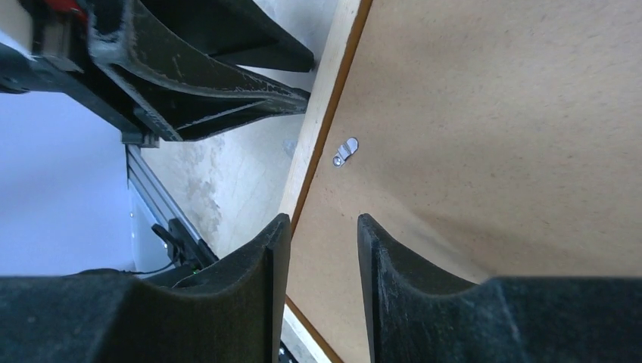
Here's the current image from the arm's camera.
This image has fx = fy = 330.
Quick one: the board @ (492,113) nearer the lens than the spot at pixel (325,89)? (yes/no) Yes.
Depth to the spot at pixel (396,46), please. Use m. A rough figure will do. 0.16 meters.
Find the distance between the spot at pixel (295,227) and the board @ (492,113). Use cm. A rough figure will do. 16 centimeters.
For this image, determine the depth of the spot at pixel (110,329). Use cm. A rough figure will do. 3 centimeters.
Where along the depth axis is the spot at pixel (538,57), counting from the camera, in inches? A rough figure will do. 5 inches.
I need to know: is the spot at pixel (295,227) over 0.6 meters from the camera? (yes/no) No.
